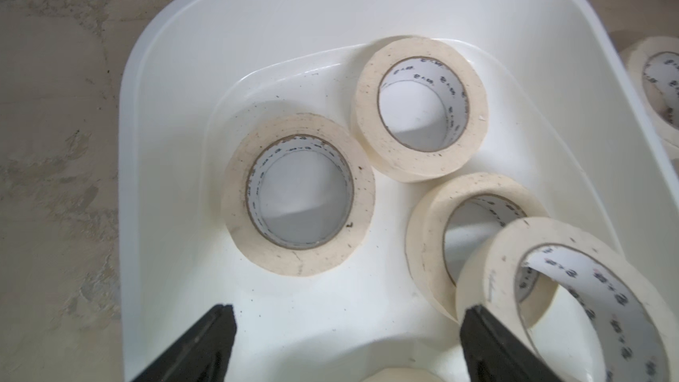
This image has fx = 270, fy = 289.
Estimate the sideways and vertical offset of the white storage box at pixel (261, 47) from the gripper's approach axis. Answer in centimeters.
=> Move 7.6 cm to the left and 7.1 cm up.
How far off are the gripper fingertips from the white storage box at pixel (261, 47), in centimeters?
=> Around 20.8 cm, I'd say.
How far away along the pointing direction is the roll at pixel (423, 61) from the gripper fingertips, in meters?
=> The roll at pixel (423, 61): 0.184 m.
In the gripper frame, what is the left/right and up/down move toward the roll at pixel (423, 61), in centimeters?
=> The sideways and vertical offset from the gripper's axis to the roll at pixel (423, 61) is 6.2 cm to the right and 6.1 cm up.
